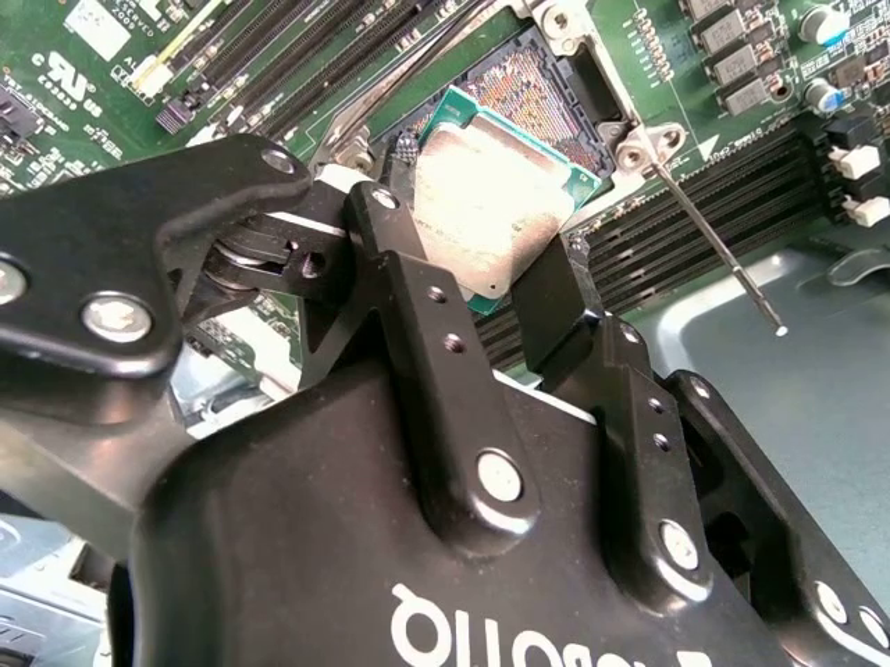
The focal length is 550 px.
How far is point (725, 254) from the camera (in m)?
0.136
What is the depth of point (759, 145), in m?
0.169
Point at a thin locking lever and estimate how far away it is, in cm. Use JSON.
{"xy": [716, 239], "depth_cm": 14.0}
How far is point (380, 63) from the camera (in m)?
0.153
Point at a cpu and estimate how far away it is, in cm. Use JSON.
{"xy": [488, 202], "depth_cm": 14.3}
